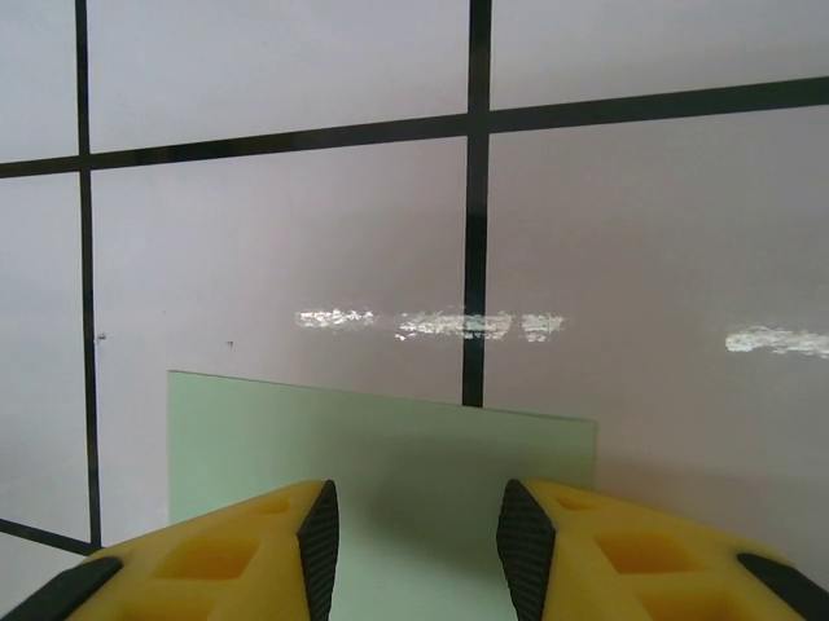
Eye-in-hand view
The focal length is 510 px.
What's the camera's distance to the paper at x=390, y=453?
approximately 3.9 in
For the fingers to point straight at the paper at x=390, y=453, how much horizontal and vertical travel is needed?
0.3 in to the left, 0.1 in up
